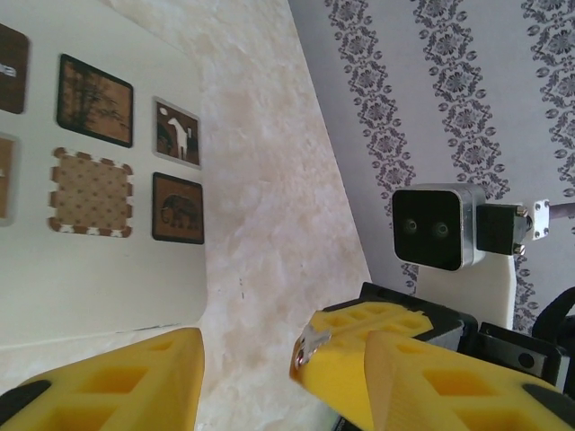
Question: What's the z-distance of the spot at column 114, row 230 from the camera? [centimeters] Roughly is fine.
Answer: Estimated at 17 cm.

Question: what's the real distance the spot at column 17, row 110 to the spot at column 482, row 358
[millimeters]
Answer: Roughly 235 mm.

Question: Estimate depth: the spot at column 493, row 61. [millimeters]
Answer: It's about 523 mm away.

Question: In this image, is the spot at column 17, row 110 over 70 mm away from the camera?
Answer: yes

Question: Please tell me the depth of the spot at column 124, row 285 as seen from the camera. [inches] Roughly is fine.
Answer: The depth is 7 in.

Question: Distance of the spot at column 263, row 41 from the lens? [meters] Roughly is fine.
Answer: The spot at column 263, row 41 sits about 0.49 m away.

